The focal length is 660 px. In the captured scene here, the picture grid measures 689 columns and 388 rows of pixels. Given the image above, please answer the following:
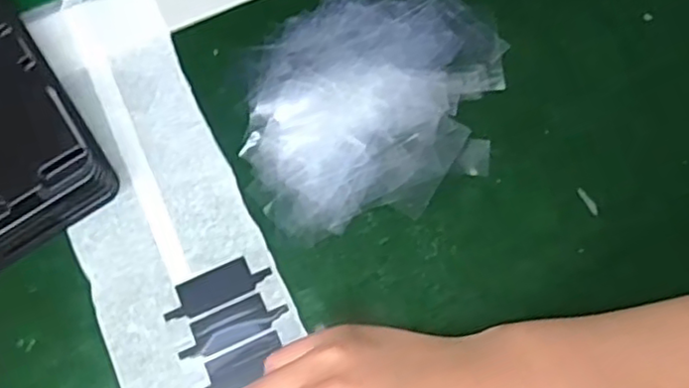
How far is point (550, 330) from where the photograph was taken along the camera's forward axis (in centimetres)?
28.4

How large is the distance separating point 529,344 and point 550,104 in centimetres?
14.7

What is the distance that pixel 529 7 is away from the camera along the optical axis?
383 millimetres

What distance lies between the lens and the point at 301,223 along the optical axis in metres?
0.347

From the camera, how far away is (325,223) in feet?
1.139

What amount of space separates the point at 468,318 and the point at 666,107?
17.1 cm

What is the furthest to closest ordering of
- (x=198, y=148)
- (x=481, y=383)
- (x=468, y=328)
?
(x=198, y=148) → (x=468, y=328) → (x=481, y=383)

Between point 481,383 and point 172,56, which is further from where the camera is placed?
point 172,56

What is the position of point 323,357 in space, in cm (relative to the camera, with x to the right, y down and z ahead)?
(-0.9, 6.7, 27.0)

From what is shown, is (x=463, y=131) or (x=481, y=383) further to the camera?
(x=463, y=131)

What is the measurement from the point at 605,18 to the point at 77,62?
305mm

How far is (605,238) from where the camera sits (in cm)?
34.1

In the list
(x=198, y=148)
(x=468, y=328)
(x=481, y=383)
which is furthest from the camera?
(x=198, y=148)

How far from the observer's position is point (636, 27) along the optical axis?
0.384m

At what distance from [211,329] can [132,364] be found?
0.041 metres

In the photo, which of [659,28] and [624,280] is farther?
[659,28]

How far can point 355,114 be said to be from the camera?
0.362m

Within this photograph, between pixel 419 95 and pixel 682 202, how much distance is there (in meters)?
0.150

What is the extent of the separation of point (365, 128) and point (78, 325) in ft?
0.587

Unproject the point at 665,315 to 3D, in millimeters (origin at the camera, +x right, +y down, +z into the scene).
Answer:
(139, 53, 286)

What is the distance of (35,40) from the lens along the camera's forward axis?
37.8 centimetres

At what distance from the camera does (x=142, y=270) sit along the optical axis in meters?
0.338

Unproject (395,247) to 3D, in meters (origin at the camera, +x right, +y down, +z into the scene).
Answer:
(0.027, 0.028, 0.342)
